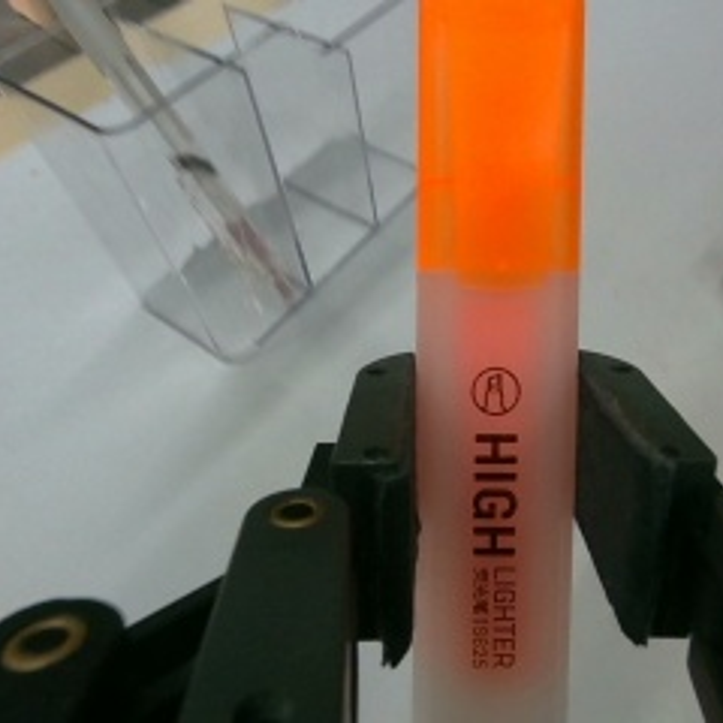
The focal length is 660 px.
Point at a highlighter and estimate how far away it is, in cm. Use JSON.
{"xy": [498, 88], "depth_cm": 8.1}
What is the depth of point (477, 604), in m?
0.087
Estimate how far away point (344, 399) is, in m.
0.230
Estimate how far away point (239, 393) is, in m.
0.235
